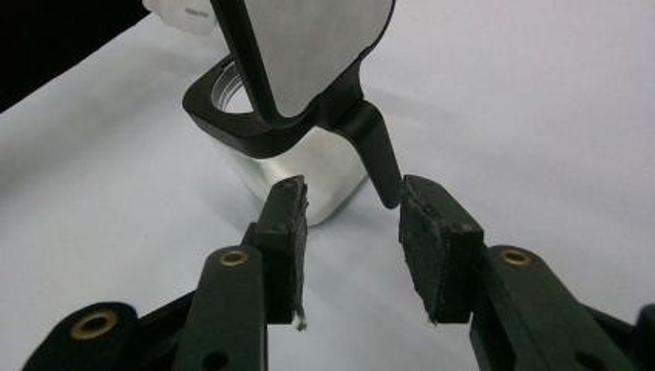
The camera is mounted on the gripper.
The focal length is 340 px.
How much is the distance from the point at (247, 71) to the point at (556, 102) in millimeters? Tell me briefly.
About 199mm.

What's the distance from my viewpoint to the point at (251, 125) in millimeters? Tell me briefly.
About 140mm from the camera.

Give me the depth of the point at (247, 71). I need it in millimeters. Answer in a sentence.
The point at (247, 71) sits about 90mm away.

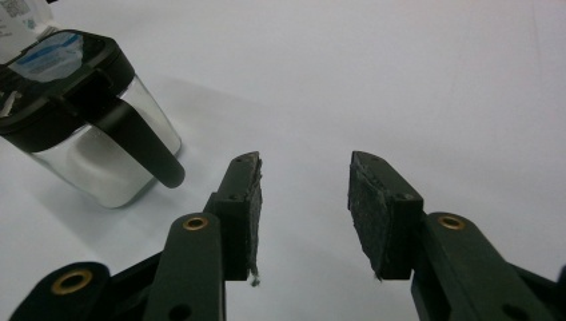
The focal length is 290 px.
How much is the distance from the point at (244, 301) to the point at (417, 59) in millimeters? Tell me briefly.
About 216mm.

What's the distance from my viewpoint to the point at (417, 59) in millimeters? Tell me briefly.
About 232mm from the camera.

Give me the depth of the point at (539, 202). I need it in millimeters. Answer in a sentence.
The point at (539, 202) sits about 147mm away.

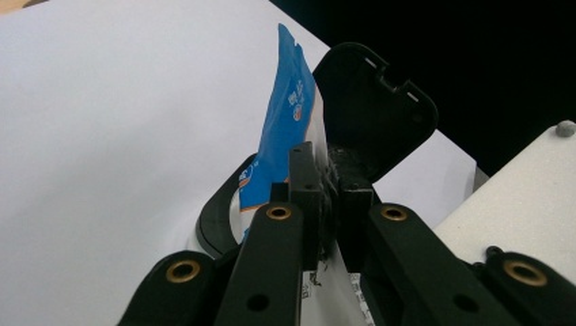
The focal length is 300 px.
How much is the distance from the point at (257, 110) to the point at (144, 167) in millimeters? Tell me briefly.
About 128mm.

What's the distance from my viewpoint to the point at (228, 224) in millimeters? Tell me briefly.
About 160mm from the camera.

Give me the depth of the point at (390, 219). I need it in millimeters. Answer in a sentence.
The point at (390, 219) sits about 74mm away.

